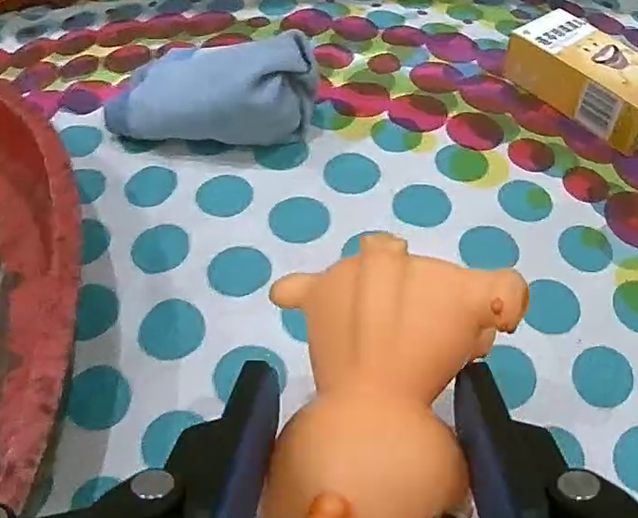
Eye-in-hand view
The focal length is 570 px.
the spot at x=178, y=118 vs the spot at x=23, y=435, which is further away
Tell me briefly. Probably the spot at x=178, y=118.
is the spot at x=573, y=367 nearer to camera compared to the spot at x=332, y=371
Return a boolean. false
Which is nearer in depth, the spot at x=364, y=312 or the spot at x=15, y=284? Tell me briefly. The spot at x=364, y=312 is nearer.
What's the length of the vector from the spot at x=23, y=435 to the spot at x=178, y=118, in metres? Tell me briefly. Around 0.147 m.
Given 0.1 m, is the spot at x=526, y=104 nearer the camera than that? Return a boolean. false
